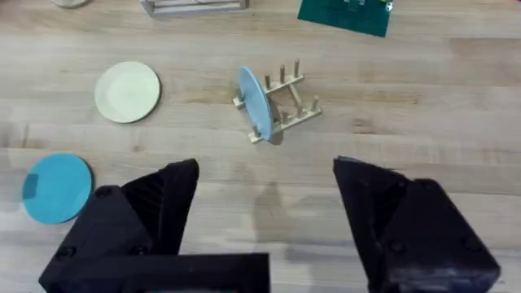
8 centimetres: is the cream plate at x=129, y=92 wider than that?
yes
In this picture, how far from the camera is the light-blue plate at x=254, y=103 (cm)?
45.8
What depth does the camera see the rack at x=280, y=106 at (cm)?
51.1
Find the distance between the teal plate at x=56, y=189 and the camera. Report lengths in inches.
19.3
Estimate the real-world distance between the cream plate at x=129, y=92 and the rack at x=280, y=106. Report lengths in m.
0.268
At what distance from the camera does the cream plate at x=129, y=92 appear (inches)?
20.7
